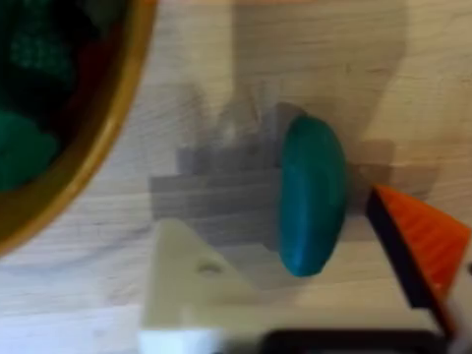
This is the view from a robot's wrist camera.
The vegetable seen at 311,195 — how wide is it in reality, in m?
0.029 meters
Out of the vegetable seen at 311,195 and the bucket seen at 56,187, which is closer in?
The bucket
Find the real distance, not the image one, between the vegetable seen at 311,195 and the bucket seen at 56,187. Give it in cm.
10.8 centimeters
